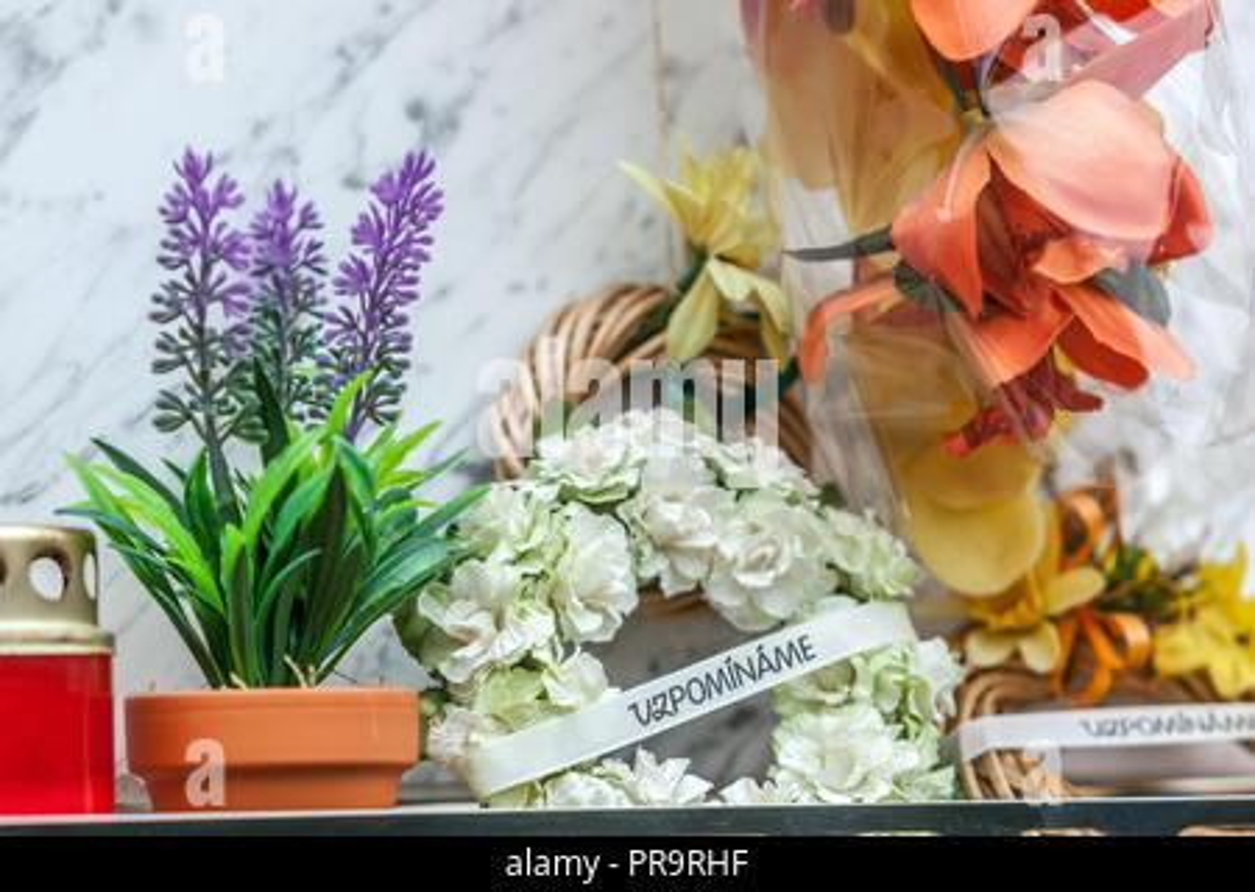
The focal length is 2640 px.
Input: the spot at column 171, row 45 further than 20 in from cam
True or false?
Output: True.
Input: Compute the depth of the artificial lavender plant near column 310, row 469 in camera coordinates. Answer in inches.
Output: 35.7 in.
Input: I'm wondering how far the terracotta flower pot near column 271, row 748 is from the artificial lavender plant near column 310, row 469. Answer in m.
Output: 0.102 m.
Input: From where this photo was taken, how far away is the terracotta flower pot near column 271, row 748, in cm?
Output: 86.2 cm.
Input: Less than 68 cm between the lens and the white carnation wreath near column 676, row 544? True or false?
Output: False.
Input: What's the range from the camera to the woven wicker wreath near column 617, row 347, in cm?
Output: 101.4 cm.
